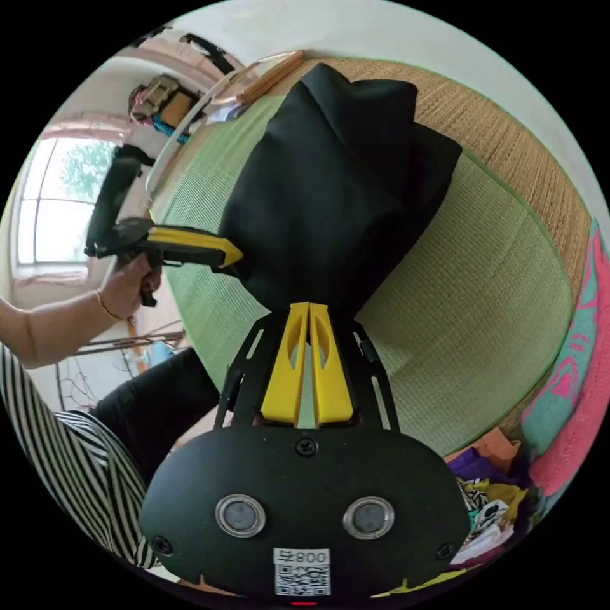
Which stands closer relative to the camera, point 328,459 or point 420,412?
point 328,459

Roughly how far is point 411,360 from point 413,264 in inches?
5.85

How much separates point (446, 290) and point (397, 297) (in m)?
0.078

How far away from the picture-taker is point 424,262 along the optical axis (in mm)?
230

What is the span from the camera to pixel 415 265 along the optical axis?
237mm

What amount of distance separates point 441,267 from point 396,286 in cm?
7.8

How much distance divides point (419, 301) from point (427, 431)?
0.239 m

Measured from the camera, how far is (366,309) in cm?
28.1

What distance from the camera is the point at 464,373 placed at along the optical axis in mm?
209

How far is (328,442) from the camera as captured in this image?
47 millimetres

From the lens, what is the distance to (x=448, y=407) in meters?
0.222

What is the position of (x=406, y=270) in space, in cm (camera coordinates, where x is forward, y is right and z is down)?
(24.5, 14.8, -6.2)

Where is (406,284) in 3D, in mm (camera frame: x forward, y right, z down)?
(247, 147, -39)

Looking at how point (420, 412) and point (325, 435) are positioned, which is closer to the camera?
point (325, 435)

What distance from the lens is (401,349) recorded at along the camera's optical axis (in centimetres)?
25.8

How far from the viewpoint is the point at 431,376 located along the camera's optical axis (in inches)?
9.32

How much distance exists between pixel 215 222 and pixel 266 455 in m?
0.556

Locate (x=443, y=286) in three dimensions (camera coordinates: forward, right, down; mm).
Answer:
(220, 199, -37)

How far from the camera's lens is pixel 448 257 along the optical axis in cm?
21.2

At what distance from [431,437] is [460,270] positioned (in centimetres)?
29.5
